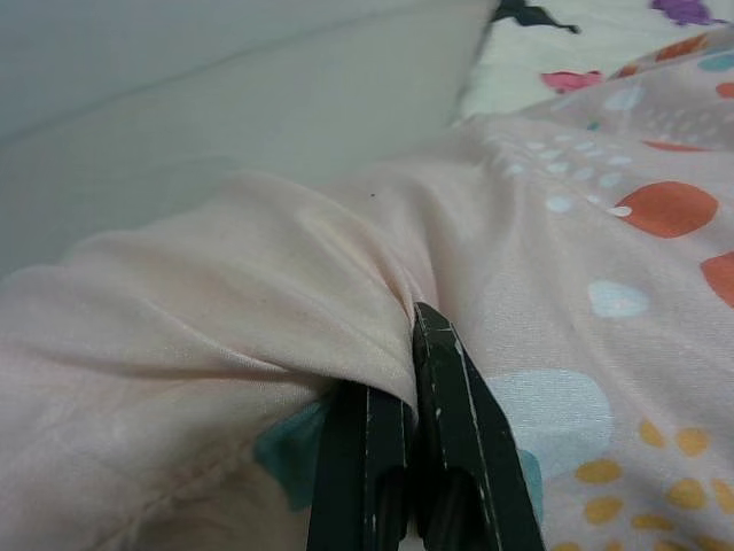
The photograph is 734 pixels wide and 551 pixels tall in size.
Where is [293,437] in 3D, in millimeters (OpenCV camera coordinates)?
(-14, 31, 89)

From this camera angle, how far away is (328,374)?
0.083 m

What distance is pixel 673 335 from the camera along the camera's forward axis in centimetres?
10.2

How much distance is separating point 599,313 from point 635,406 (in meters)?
0.023

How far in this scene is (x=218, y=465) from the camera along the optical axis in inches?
3.57

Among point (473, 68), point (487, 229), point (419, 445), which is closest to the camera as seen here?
point (419, 445)

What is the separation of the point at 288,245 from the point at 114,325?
0.137ft

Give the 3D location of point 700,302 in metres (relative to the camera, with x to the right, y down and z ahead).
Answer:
(0.076, 0.007, 0.107)

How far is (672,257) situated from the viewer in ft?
0.391

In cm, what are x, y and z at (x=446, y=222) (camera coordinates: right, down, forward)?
(2.2, -1.4, 13.1)

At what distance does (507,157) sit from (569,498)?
104 millimetres

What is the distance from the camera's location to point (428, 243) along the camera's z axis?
0.130 metres

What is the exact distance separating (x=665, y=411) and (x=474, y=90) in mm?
607

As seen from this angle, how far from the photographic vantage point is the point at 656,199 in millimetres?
140

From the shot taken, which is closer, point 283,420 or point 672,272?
point 283,420

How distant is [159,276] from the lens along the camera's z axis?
10.8 centimetres

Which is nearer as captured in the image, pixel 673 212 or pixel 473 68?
pixel 673 212

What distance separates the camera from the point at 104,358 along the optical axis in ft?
0.321

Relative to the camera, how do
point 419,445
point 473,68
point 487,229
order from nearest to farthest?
point 419,445 → point 487,229 → point 473,68

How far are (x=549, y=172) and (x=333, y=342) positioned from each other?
0.106 meters

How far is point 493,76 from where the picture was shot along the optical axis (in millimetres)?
649

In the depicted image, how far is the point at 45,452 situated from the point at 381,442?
67 millimetres

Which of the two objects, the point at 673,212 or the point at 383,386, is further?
the point at 673,212
